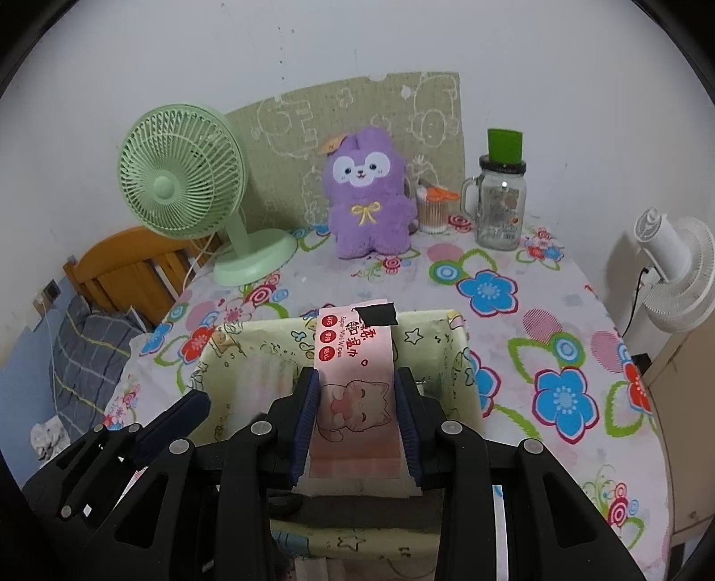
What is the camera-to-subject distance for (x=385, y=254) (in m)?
0.426

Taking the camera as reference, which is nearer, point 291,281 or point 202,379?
point 202,379

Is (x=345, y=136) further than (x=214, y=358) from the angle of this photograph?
Yes

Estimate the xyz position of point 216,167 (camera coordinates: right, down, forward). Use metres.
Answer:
(-0.175, -0.176, 0.284)

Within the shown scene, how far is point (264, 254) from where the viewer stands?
18.14 inches

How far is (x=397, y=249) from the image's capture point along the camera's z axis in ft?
1.351

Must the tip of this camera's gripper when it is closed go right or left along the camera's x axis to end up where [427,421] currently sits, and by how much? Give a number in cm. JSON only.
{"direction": "right", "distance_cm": 2.2}

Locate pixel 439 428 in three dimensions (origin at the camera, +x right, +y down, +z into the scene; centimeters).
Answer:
(2.6, 3.7, 7.6)

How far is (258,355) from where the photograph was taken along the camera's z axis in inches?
9.02

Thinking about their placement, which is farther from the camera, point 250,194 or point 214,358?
point 250,194

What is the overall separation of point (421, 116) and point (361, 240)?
25.3 cm

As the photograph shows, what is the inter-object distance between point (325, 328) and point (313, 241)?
0.393 meters

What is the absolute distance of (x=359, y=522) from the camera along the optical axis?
16.0 cm

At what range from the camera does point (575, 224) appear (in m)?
0.452

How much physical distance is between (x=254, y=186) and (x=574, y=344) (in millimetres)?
607

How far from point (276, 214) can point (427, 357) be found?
1.548ft

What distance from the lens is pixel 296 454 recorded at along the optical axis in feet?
0.235

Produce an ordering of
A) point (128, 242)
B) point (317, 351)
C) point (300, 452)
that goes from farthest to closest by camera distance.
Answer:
point (128, 242) > point (317, 351) > point (300, 452)

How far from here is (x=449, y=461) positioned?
6.7cm

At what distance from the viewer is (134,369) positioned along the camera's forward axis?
330 mm

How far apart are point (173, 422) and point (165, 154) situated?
12.85 inches

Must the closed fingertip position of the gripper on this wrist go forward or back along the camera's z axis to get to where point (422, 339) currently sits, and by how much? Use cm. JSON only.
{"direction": "forward", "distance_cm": 6.8}

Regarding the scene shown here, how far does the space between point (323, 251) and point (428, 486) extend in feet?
1.432

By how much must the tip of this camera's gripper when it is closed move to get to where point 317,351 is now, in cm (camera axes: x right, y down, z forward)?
(-2.0, -1.4, 0.6)

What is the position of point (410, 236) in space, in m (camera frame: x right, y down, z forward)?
(0.095, -0.121, 0.457)

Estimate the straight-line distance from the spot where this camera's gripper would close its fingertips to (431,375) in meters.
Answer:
0.112

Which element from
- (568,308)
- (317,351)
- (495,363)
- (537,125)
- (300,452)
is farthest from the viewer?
(537,125)
